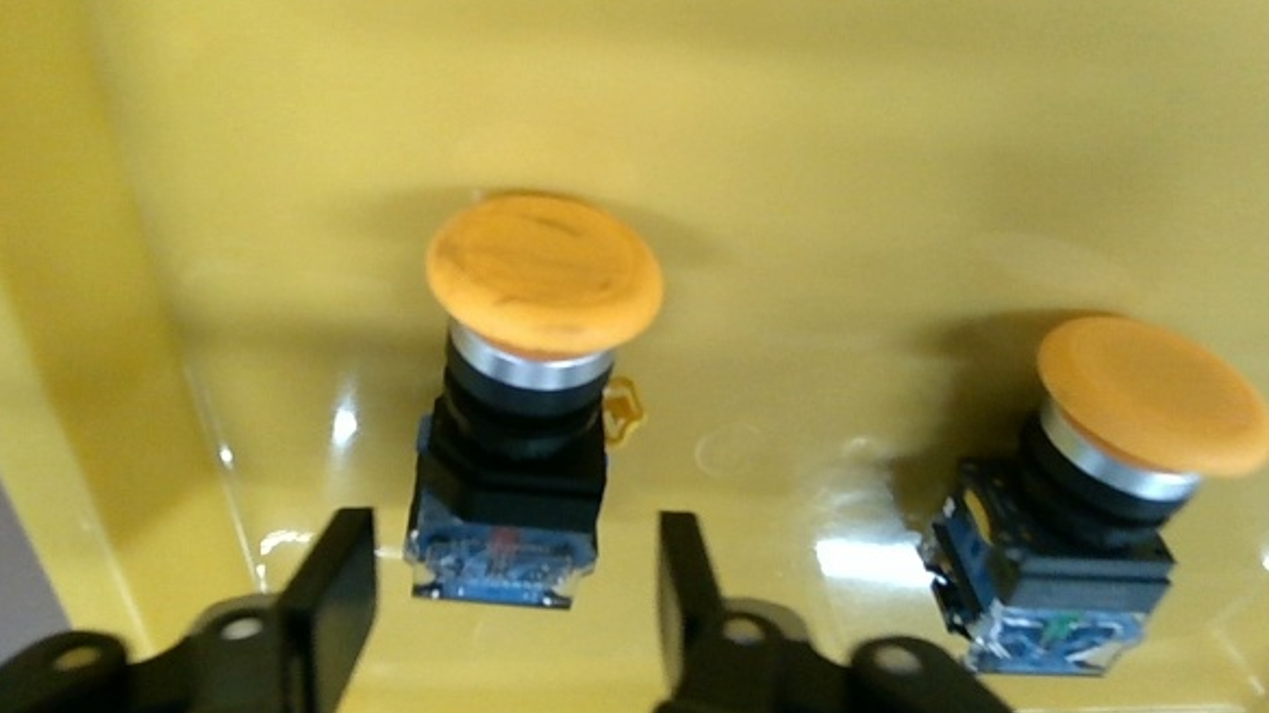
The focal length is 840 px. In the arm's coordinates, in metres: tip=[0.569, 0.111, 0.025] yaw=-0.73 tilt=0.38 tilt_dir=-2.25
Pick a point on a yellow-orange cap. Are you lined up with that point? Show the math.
Yellow-orange cap: at (544, 274)
Where the gripper would land: (523, 557)
Gap right in the image ≈ 0.006 m
Gap up in the image ≈ 0.063 m
Image right, in the arm's axes = (cos(yaw), sin(yaw)) = (cos(-0.73), sin(-0.73)) = (0.745, -0.667)
Image up, in the arm's axes = (-sin(yaw), cos(yaw)) = (0.667, 0.745)
Move = gap right × image right + gap up × image up = 0.006 × (0.745, -0.667) + 0.063 × (0.667, 0.745) = (0.046, 0.043) m
Target = tip + move = (0.569, 0.111) + (0.046, 0.043) = (0.615, 0.154) m
Length of the move = √(0.046² + 0.043²) = 0.063 m
Lined up (within 0.02 m)? 0.063 ≥ 0.02, so no
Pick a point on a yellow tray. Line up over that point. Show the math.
Yellow tray: at (137, 118)
Where the gripper would land: (523, 557)
Gap right in the image ≈ -0.064 m
Gap up in the image ≈ 0.084 m
Image right, in the arm's axes = (cos(yaw), sin(yaw)) = (cos(-0.73), sin(-0.73)) = (0.745, -0.667)
Image up, in the arm's axes = (-sin(yaw), cos(yaw)) = (0.667, 0.745)
Move = gap right × image right + gap up × image up = -0.064 × (0.745, -0.667) + 0.084 × (0.667, 0.745) = (0.008, 0.105) m
Target = tip + move = (0.569, 0.111) + (0.008, 0.105) = (0.577, 0.216) m
Length of the move = √(0.008² + 0.105²) = 0.105 m
Lined up before moving (within 0.02 m)? 0.105 ≥ 0.02, so no
